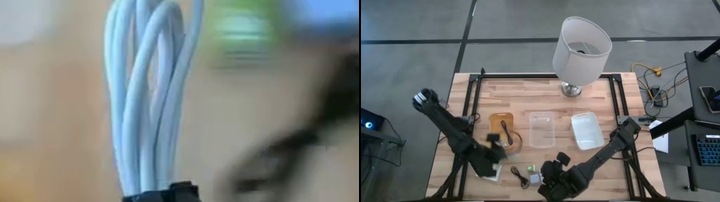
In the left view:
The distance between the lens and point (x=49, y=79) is 10.7 inches.
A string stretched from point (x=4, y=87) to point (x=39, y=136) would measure 1.5 inches.
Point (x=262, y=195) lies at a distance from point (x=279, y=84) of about 2.7 inches.
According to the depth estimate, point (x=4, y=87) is 10.6 inches from the camera.
